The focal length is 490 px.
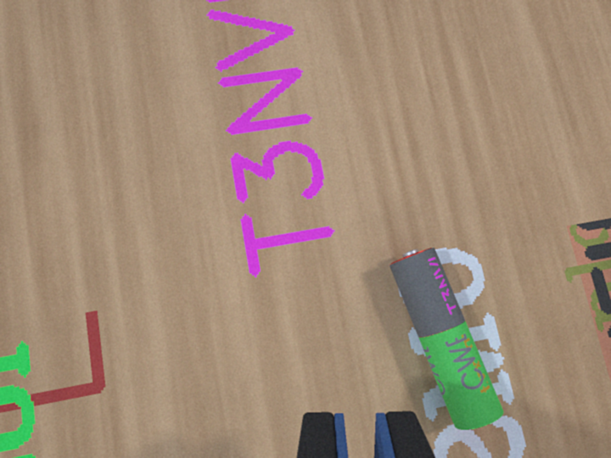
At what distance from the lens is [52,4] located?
162mm

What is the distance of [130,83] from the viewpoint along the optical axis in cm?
15.9

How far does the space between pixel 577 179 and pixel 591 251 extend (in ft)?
0.079

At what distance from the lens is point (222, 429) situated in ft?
0.463

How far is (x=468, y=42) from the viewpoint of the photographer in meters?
0.169

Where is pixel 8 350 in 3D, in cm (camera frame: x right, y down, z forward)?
(-8.5, 3.5, 14.1)

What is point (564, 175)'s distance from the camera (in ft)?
0.533

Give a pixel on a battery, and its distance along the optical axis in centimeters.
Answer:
(446, 340), 13.6 centimeters

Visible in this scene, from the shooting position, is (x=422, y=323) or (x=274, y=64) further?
(x=274, y=64)

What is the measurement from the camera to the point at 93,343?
0.143 m

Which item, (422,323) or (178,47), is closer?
(422,323)

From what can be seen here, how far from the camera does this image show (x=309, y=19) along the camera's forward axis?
0.548 ft

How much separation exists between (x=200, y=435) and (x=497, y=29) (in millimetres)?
164

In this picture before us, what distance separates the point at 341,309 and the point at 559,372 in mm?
70

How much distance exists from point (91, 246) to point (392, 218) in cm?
9.3

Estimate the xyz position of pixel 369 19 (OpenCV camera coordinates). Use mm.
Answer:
(22, -72, 169)

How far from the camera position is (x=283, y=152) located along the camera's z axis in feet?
0.517

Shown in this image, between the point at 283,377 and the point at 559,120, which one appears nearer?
the point at 283,377
